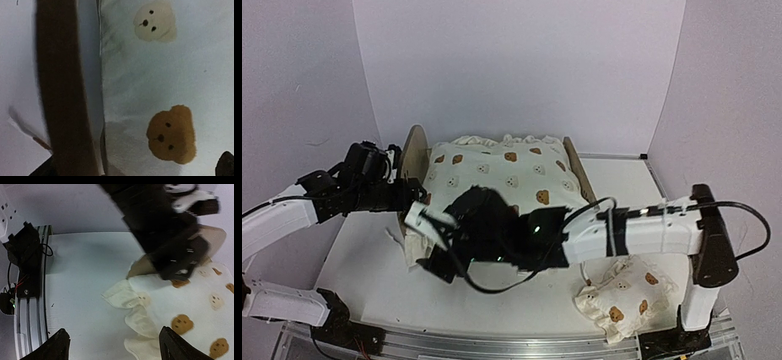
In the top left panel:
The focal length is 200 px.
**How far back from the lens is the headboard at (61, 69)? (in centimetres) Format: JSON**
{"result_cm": 5}

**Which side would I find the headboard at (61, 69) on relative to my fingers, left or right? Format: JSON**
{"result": "left"}

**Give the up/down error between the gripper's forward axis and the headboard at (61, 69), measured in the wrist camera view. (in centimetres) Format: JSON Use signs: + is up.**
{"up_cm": 6}

